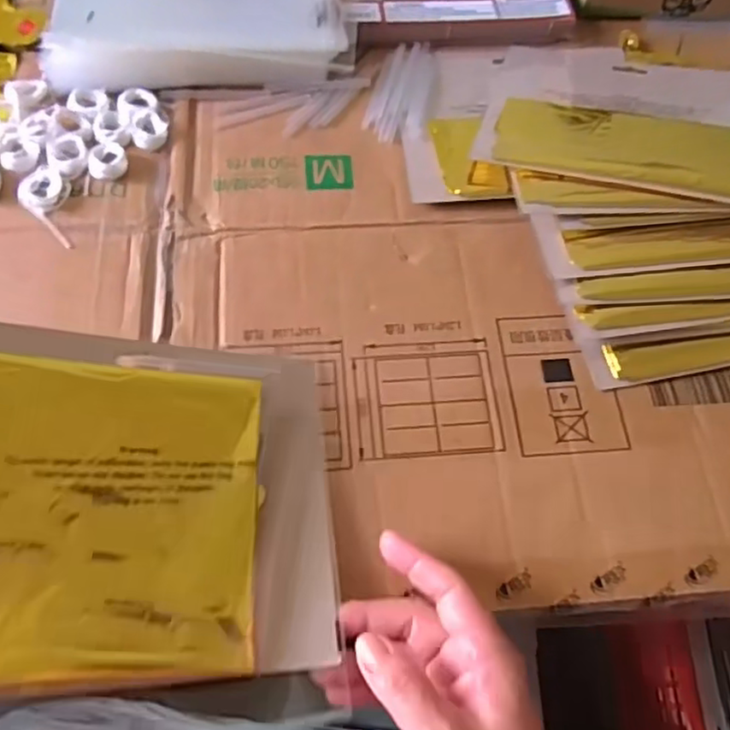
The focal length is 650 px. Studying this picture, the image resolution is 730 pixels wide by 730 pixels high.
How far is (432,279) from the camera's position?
16.69 inches

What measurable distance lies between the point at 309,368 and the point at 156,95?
0.259 meters

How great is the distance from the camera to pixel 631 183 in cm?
42.1

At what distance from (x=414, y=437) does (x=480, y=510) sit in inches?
2.17

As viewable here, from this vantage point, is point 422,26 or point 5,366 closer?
point 5,366

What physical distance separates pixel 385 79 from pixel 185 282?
0.757ft

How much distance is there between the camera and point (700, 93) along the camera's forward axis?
0.485 metres

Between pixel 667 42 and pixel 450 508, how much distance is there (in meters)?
0.452

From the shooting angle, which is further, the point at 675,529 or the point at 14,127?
the point at 14,127

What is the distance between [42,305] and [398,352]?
217 mm

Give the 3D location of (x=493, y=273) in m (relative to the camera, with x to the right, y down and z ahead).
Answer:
(0.085, -0.061, 0.426)

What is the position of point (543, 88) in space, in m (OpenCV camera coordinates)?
(0.137, -0.212, 0.492)

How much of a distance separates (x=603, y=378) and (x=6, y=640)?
338 millimetres

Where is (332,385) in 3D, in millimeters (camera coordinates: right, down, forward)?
(-20, 12, 387)

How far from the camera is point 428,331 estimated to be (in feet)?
1.338

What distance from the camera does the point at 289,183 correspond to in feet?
1.489

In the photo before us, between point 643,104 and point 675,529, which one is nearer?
point 675,529

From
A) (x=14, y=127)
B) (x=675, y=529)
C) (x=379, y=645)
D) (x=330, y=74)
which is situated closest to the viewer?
(x=379, y=645)

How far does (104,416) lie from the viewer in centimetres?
31.6

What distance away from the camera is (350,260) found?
42.6 cm

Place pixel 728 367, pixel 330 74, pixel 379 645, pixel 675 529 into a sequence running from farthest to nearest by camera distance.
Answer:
pixel 330 74 > pixel 728 367 > pixel 675 529 > pixel 379 645

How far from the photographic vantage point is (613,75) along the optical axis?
51.2cm

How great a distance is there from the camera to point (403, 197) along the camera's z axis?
0.448m
